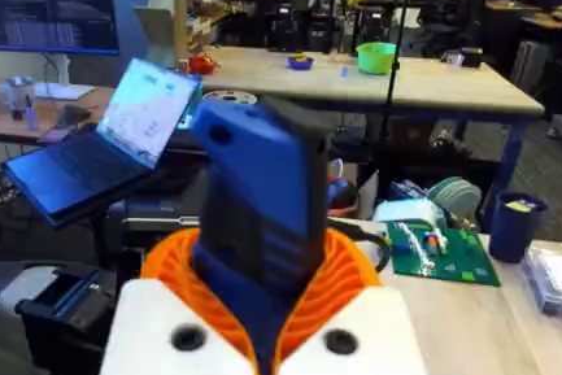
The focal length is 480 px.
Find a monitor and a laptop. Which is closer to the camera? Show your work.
Monitor: pixel (34, 16), depth ≈ 185.0 cm
Laptop: pixel (83, 168), depth ≈ 108.0 cm
Comparison: 108.0 < 185.0
Closer to the camera: laptop
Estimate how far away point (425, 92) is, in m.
2.435
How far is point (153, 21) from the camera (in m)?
2.336
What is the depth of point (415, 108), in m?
2.340
